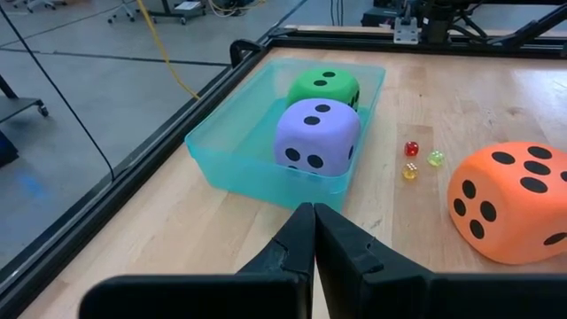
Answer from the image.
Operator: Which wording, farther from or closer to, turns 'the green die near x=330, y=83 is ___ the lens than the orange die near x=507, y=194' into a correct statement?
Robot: farther from
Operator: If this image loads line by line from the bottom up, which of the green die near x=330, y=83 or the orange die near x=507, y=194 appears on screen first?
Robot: the orange die
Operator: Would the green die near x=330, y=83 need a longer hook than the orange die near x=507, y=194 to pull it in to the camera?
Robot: yes
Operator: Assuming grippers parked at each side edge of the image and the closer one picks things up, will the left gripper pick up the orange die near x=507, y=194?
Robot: no
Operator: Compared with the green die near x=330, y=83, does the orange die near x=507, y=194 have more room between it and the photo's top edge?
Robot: yes
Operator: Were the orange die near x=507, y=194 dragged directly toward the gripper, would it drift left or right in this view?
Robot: left
